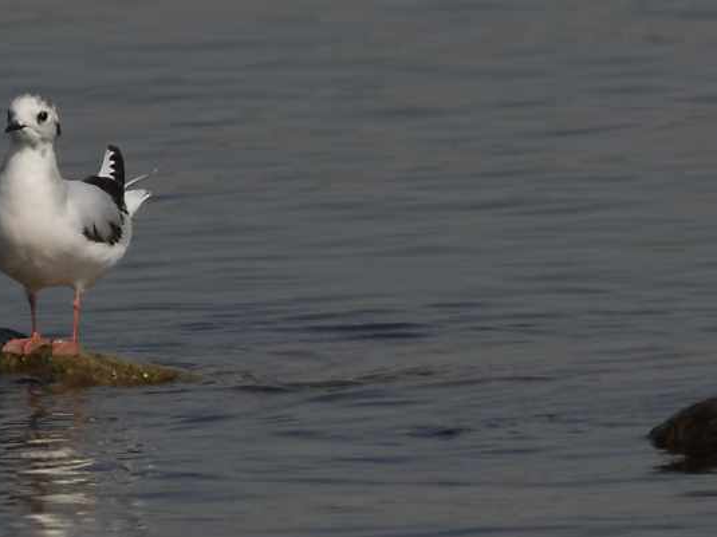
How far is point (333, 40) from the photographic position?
29.3 m

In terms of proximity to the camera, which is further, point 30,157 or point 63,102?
point 63,102

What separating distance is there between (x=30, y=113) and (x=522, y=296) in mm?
4030

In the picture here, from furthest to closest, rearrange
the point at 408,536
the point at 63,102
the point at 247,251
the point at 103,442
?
1. the point at 63,102
2. the point at 247,251
3. the point at 103,442
4. the point at 408,536

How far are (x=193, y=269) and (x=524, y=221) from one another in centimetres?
284

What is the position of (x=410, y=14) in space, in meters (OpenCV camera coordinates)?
(0.62, -3.02, 31.08)

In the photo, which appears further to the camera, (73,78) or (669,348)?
(73,78)

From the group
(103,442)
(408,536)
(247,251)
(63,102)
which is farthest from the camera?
(63,102)

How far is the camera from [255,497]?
12.7 metres

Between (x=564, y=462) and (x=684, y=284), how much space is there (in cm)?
536

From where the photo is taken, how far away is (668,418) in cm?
1411

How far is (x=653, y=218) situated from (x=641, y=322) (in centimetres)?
347

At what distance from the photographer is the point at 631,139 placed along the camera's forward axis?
23.9m

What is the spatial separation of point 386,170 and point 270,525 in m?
11.2

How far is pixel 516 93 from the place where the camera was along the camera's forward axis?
26248 millimetres

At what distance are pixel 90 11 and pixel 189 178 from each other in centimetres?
929

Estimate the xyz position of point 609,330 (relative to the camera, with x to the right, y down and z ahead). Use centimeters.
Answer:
(165, 40, 1720)

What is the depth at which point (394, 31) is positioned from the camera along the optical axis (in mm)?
29781

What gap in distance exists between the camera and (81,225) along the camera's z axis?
16267mm

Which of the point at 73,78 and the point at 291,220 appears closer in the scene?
the point at 291,220

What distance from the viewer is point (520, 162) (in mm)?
23061

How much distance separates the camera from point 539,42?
96.2 ft

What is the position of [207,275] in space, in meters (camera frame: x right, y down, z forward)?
(-1.12, 0.05, 19.42)
